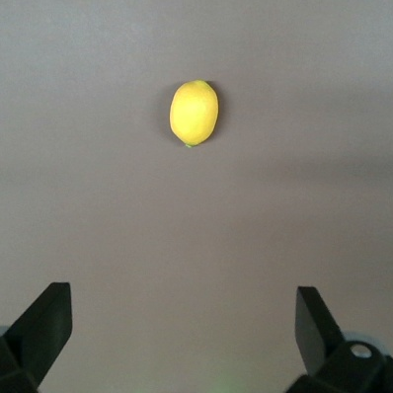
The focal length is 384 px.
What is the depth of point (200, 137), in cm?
50.5
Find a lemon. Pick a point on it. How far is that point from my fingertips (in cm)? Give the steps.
Where the fingertips would meet: at (184, 305), depth ≈ 16.4 cm
Lemon: at (192, 113), depth ≈ 48.6 cm
Ahead = object depth - fingertip depth = 48.6 - 16.4 = 32.2 cm
Right of the fingertips ≈ -0.9 cm
Down from the fingertips ≈ -12.2 cm
Distance = √(ahead² + right² + down²) = √(32.2² + (-0.9)² + (-12.2)²) = 34.4 cm
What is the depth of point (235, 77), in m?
0.529
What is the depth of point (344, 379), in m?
0.091
